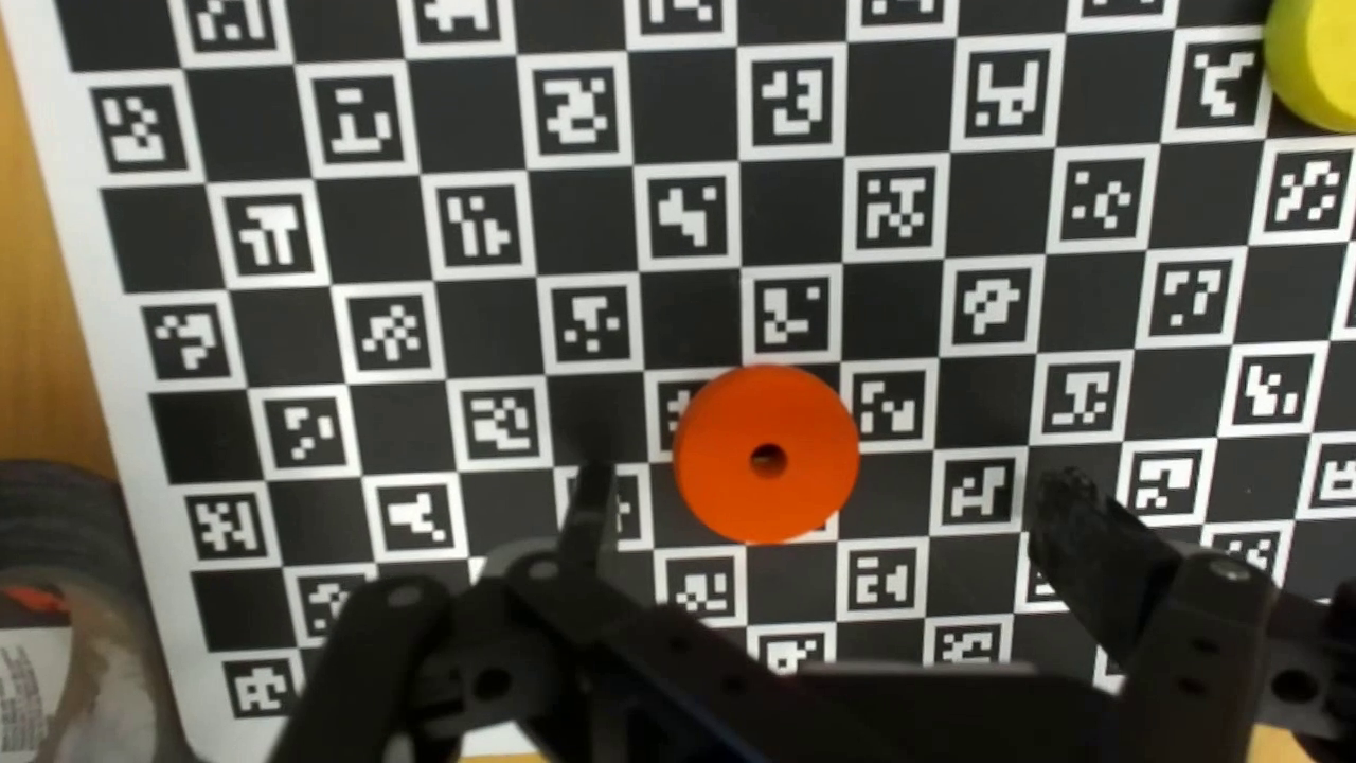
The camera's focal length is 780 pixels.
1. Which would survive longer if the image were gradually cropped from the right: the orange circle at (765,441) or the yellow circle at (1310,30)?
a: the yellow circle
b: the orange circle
b
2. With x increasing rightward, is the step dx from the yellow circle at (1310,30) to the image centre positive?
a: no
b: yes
a
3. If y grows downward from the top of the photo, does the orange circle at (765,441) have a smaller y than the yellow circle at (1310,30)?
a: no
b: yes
a
